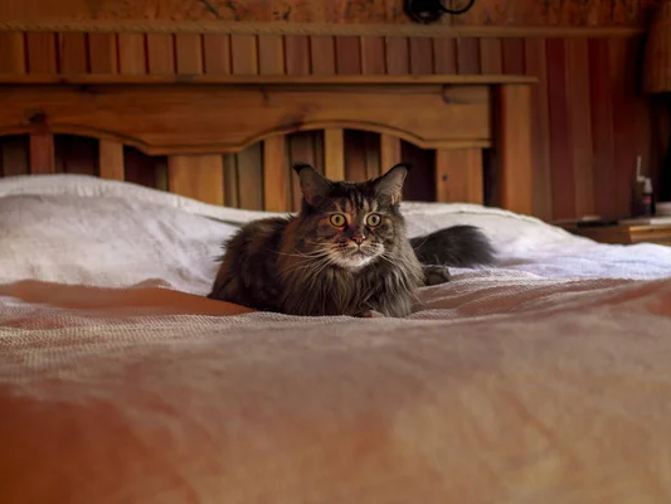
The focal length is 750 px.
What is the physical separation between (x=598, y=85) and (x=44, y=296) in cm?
250

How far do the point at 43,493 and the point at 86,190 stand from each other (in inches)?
71.7

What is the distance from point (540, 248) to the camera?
2.23 meters

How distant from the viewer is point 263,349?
1.85 feet

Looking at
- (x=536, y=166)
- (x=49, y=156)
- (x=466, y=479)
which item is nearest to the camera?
(x=466, y=479)

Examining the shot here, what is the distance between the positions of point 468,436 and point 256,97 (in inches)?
89.2

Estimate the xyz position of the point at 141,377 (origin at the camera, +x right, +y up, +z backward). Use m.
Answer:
(-0.13, -0.08, -0.50)

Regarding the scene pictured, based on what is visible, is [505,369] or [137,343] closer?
[505,369]

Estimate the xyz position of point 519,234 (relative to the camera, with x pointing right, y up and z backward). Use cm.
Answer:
(57, 5, -230)

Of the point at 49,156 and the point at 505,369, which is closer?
the point at 505,369

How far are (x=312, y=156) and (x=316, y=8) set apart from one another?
575 mm

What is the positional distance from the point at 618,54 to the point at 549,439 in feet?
9.97

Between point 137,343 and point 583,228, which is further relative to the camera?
point 583,228

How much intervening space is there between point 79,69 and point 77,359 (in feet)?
7.33

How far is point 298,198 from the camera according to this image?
2.75 meters

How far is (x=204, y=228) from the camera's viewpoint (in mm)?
2081

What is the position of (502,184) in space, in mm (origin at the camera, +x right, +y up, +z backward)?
(628, 252, -2789)

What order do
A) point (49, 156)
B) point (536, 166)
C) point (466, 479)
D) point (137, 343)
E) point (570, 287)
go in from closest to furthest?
point (466, 479) < point (137, 343) < point (570, 287) < point (49, 156) < point (536, 166)

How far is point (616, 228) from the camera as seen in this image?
8.51ft

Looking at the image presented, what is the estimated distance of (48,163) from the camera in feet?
8.01

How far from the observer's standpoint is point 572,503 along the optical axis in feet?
1.38

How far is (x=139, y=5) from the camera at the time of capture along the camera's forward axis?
265 cm

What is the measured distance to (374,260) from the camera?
1285mm
